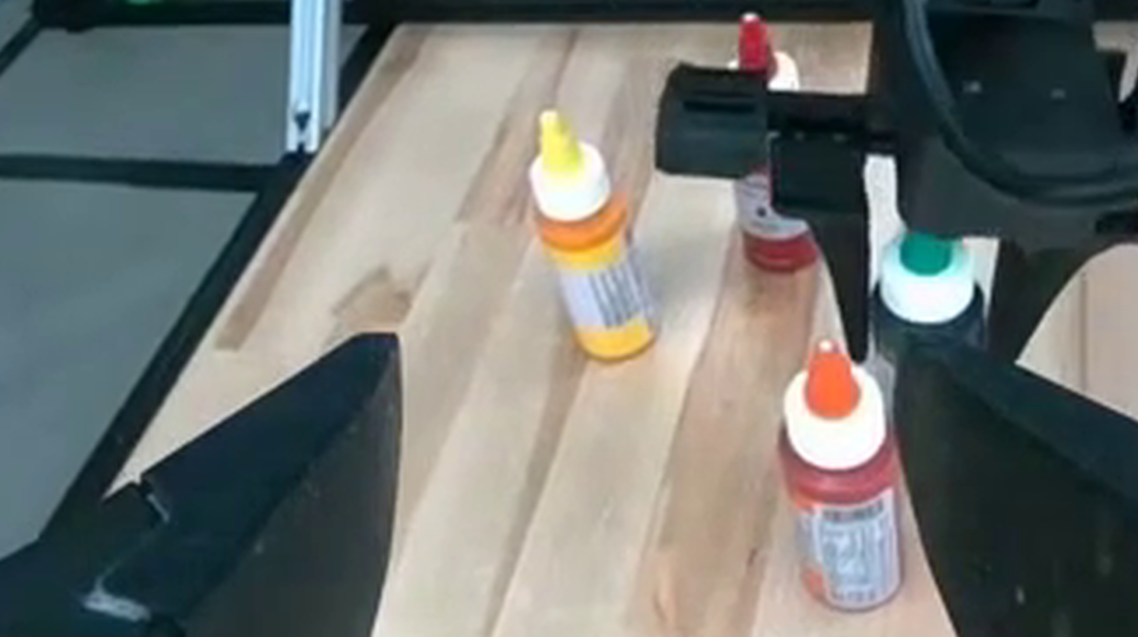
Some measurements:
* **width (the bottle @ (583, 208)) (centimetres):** 3.1
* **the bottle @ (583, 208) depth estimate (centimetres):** 41.2
